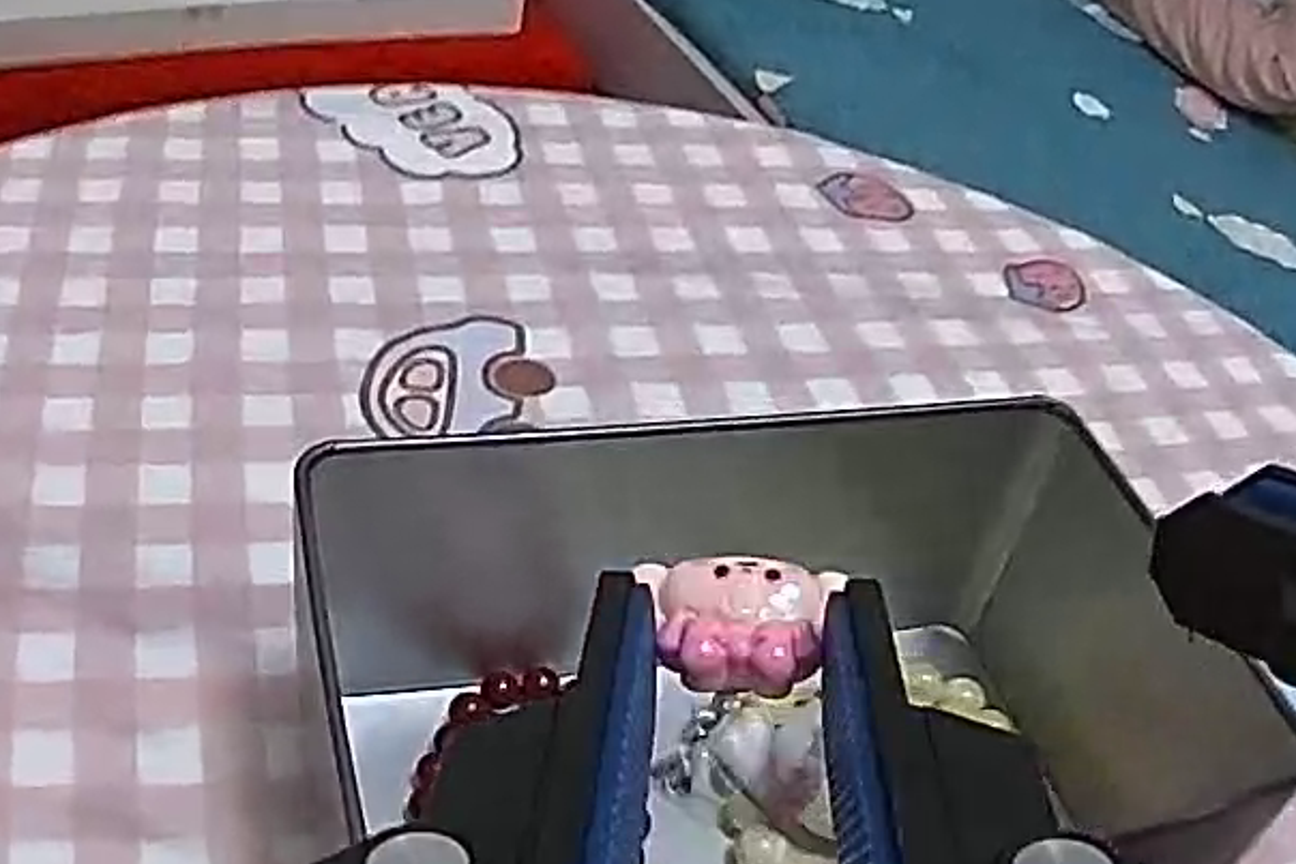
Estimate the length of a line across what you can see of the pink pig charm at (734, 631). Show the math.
Physical size: about 1.4 cm
Opposite edges: (733, 692), (737, 557)
Size in pixels = sqrt((737 - 733)^2 + (692 - 557)^2) = 135 px
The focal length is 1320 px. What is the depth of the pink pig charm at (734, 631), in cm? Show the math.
Depth = focal length * physical size / size in pixels = 1320 * 1.4 / 135 = 13.7 cm
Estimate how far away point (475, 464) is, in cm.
20.6
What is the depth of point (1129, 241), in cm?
107.6
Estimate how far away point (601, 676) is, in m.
0.10
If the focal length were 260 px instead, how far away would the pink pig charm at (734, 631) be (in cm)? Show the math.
Depth = focal length * physical size / size in pixels = 260 * 1.4 / 135 = 2.7 cm
